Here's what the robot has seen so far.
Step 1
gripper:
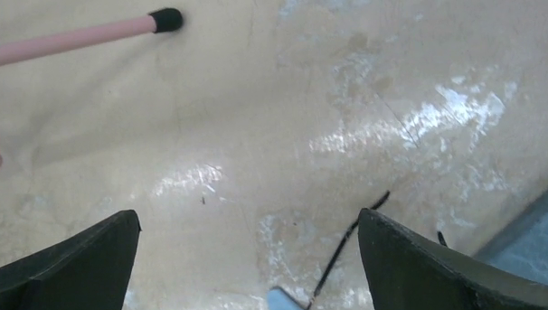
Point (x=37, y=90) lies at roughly 15.2 inches from the camera.
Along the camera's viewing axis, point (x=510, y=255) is 9.6 inches out.
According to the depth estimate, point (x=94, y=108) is 14.4 inches from the camera.
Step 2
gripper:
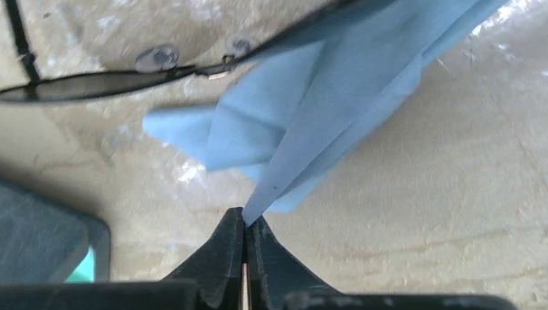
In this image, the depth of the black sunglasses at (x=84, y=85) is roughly 6.4 inches.
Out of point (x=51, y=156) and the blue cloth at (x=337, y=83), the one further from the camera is point (x=51, y=156).
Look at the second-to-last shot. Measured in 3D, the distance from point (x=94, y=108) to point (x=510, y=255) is 14.0 inches.
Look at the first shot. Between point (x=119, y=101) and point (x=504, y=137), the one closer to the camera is point (x=504, y=137).
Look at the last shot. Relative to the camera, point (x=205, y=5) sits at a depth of 5.4 inches.
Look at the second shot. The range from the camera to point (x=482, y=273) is 6.7 inches.
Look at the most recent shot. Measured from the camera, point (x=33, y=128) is 7.2 inches away.
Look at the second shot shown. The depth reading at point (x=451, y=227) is 6.4 inches.
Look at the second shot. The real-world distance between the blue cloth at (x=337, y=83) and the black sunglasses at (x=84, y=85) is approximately 4.2 inches.
